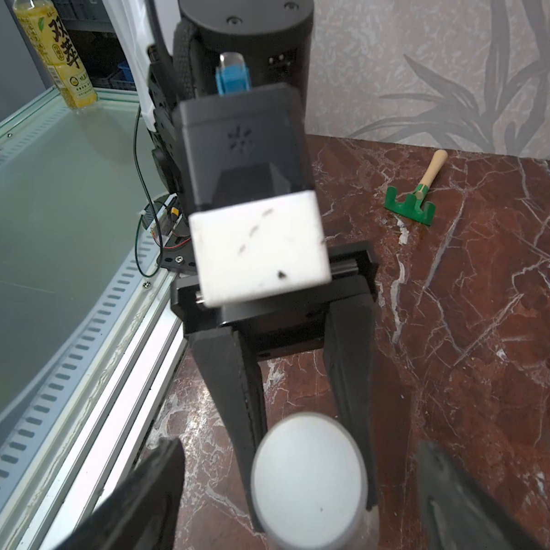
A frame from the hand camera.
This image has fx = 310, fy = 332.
Is the white cap located at x=309, y=481 positioned less than 3 cm from the arm's fingertips? Reply YES or NO. YES
